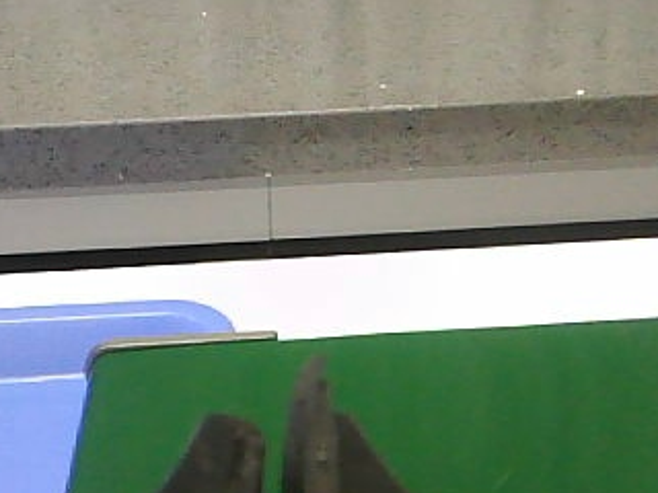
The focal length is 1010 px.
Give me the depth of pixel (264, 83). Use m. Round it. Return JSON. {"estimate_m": 0.61}
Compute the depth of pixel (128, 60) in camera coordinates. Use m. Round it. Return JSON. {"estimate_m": 0.65}
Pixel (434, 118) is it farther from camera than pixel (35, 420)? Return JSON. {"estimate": true}
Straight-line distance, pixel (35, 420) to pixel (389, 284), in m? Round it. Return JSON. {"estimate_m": 0.22}
